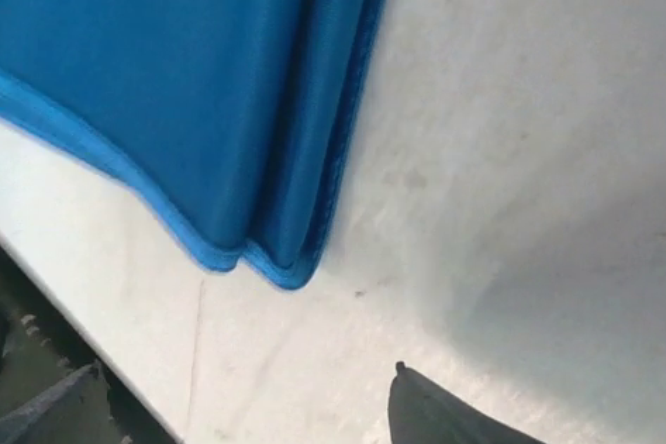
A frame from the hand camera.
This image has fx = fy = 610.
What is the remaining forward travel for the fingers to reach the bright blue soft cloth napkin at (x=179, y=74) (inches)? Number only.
3.3
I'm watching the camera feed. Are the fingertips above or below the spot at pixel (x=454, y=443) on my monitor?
above
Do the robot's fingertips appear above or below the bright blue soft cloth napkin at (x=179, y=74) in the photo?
below
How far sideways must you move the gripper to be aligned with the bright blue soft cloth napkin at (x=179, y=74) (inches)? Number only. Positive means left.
0.8
